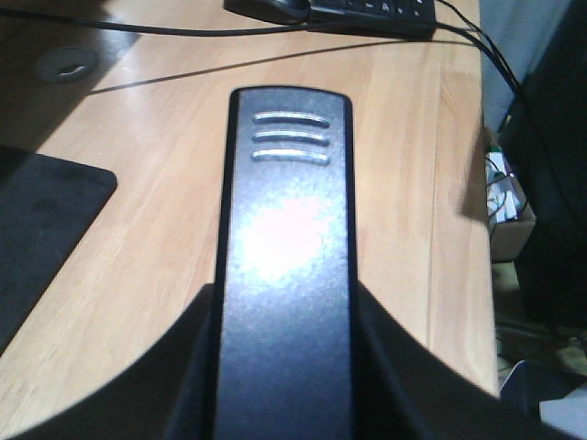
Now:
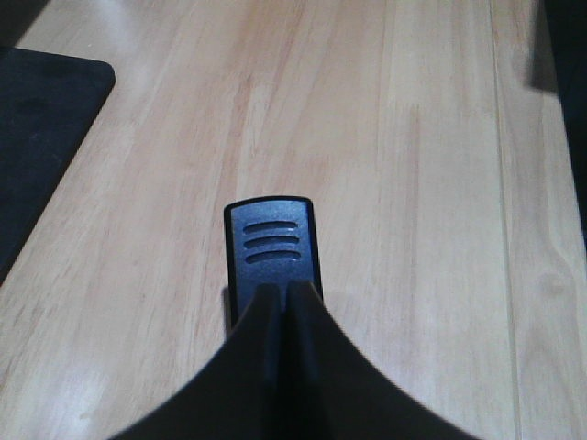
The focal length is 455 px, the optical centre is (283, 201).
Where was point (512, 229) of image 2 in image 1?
[433, 341]
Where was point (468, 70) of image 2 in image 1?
[411, 196]
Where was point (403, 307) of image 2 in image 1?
hidden
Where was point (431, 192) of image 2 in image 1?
hidden
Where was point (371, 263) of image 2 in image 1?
hidden
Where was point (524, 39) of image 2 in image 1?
[461, 173]
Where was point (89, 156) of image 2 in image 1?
[85, 252]
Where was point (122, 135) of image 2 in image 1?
[116, 235]
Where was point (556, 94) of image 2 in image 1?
[483, 224]
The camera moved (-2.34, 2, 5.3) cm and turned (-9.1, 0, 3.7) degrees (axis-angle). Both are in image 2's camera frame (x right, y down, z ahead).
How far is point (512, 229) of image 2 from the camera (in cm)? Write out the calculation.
Same point in image 1: (433, 341)
Lens distortion: small
Without the rotation = (433, 341) rotated by (9.1, 0, -3.7) degrees = (434, 256)
Shift in x = 434 - 512 = -78 px
Pixels from centre = 434 - 283 = 151 px
Depth = (focal length · move right - pixels from centre · move ahead) / shift = (455 · (-2.34) - 151 · 5.3) / (-78) = (-1064.7 - 800.3) / (-78) = -1865 / (-78) = 23.9 cm
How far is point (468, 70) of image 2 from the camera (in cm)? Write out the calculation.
Same point in image 1: (411, 196)
Lens distortion: small
Without the rotation = (411, 196) rotated by (9.1, 0, -3.7) degrees = (410, 115)
Shift in x = 410 - 468 = -58 px
Pixels from centre = 410 - 283 = 127 px
Depth = (focal length · move right - pixels from centre · move ahead) / shift = (455 · (-2.34) - 127 · 5.3) / (-58) = (-1064.7 - 673.1) / (-58) = -1737.8 / (-58) = 30.0 cm
